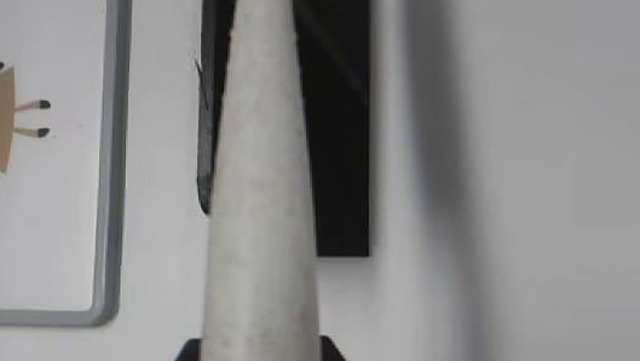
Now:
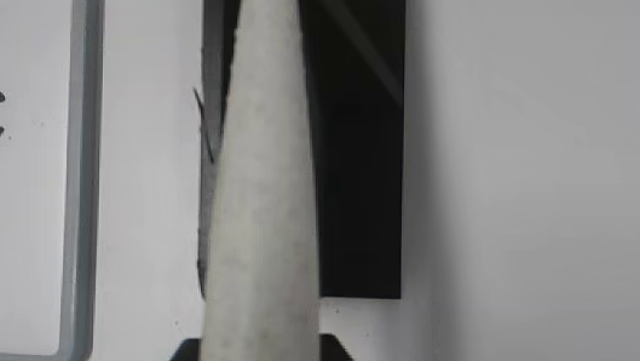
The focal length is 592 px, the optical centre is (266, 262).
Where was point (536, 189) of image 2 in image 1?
[478, 163]
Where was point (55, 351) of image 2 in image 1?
[88, 307]
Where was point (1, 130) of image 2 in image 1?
[47, 130]
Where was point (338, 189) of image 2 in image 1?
[318, 168]
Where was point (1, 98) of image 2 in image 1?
[47, 105]
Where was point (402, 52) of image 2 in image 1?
[367, 59]
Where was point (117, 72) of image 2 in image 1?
[141, 82]
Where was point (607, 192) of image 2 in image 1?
[535, 163]
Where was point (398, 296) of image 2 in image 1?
[367, 254]
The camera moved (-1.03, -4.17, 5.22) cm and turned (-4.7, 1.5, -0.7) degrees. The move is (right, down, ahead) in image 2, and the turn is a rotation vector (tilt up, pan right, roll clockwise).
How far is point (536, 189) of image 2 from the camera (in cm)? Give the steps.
Match in image 1: (478, 163)
Lens distortion: small
Corrected for the turn = (478, 163) rotated by (4.7, -1.5, 0.7) degrees = (466, 116)
Shift in y = 116 − 189 = -73 px
Pixels from centre = 116 − 262 = -146 px
Depth = (focal length × move down − pixels from centre × move ahead) / shift = (592 × (-4.17) − (-146) × 5.22) / (-73) = (-2468.64 − (-762.12)) / (-73) = -1706.52 / (-73) = 23.4 cm
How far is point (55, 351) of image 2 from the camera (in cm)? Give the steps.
Match in image 1: (88, 307)
Lens distortion: small
Corrected for the turn = (88, 307) rotated by (4.7, -1.5, 0.7) degrees = (71, 256)
Shift in y = 256 − 351 = -95 px
Pixels from centre = 256 − 262 = -6 px
Depth = (focal length × move down − pixels from centre × move ahead) / shift = (592 × (-4.17) − (-6) × 5.22) / (-95) = (-2468.64 − (-31.32)) / (-95) = -2437.32 / (-95) = 25.7 cm
